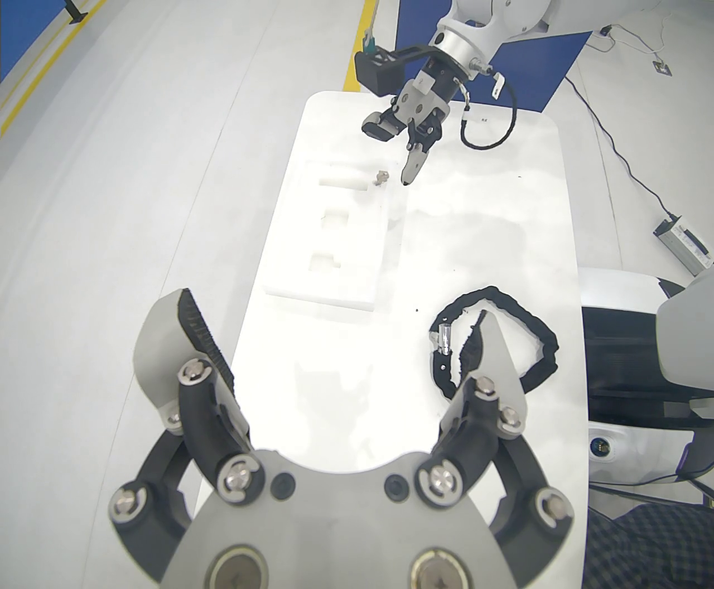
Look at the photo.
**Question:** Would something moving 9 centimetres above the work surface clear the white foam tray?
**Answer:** yes

